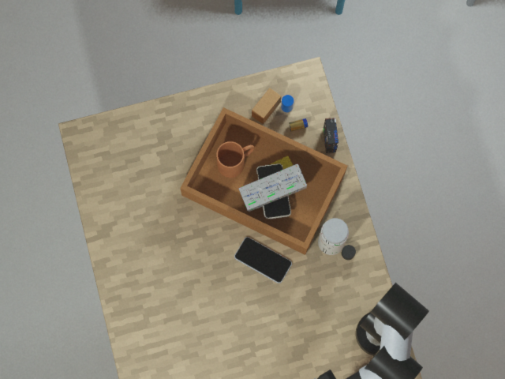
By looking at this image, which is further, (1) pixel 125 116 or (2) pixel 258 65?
(2) pixel 258 65

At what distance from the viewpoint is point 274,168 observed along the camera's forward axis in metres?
2.766

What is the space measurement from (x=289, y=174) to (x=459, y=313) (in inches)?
44.26

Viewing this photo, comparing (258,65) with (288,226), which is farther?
(258,65)

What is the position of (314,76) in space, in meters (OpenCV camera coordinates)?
(0.178, -0.326, 2.886)

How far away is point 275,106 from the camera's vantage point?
2.842 m

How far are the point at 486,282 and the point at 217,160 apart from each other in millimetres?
1270

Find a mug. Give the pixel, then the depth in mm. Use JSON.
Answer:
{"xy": [232, 158], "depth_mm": 2810}

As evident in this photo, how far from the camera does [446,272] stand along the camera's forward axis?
352.2 cm

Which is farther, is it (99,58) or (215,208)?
(99,58)

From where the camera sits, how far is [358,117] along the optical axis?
367.7 cm

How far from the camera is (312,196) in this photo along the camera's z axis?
2786 mm

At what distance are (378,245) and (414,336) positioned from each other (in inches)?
32.29

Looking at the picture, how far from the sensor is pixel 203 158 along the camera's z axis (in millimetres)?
2770

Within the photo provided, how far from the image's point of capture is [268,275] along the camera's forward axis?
271.8 centimetres

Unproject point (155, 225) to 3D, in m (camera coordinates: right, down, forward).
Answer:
(-0.266, 0.099, 2.763)

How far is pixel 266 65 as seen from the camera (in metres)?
3.730

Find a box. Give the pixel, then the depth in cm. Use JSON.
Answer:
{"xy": [273, 187], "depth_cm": 267.0}

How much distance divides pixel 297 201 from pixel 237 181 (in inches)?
6.87
